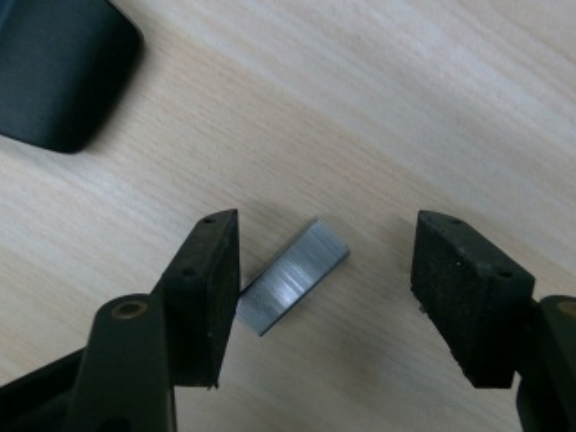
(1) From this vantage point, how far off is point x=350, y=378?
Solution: 0.117 metres.
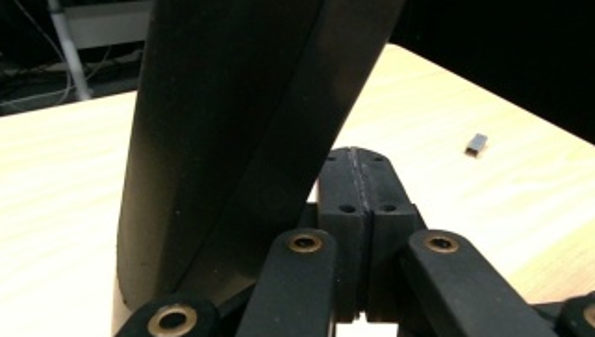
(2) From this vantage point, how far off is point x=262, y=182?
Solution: 0.080 metres.
